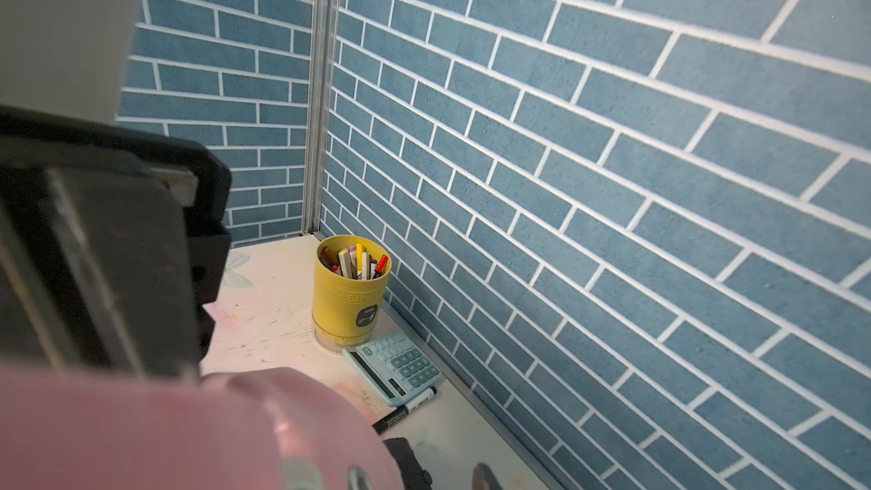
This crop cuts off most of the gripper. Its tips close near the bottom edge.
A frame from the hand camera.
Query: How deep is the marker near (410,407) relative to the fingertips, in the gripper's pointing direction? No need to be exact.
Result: 0.32 meters.
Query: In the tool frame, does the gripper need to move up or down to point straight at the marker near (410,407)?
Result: Down.
